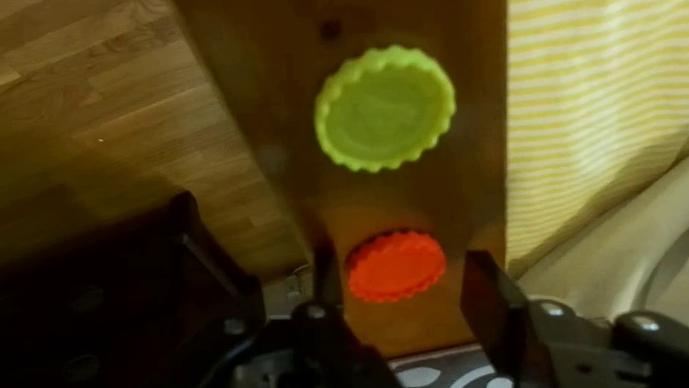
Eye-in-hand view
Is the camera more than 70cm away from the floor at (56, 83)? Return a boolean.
true

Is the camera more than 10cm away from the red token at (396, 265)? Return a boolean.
true

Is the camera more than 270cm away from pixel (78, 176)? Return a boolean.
false

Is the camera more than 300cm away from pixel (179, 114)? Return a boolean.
false

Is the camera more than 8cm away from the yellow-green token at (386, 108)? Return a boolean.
true

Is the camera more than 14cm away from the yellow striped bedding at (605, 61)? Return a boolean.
true

